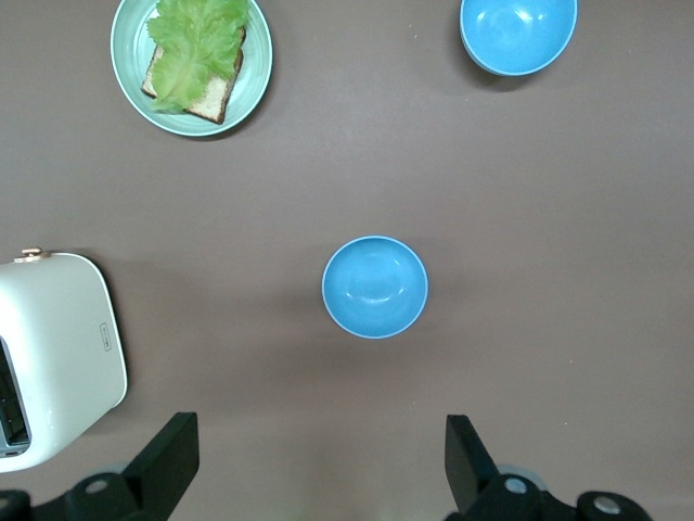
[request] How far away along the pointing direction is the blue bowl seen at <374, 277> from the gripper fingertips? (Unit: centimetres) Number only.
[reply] 40.8
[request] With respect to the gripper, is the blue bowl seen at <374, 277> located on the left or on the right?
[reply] right
